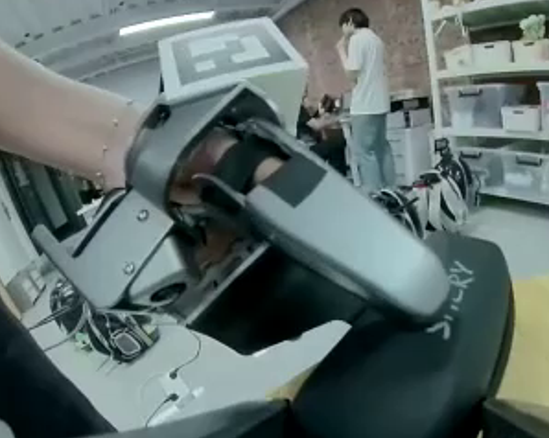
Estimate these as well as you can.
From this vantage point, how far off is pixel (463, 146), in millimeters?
1724 millimeters, roughly.
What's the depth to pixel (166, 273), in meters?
The camera is 0.141 meters from pixel (166, 273).
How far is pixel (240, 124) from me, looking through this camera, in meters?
Approximately 0.139 meters.
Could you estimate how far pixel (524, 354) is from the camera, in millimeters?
97 millimeters or so.
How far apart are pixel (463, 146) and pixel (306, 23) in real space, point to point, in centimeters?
306.1 centimeters or so.
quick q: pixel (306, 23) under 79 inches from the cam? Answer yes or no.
no
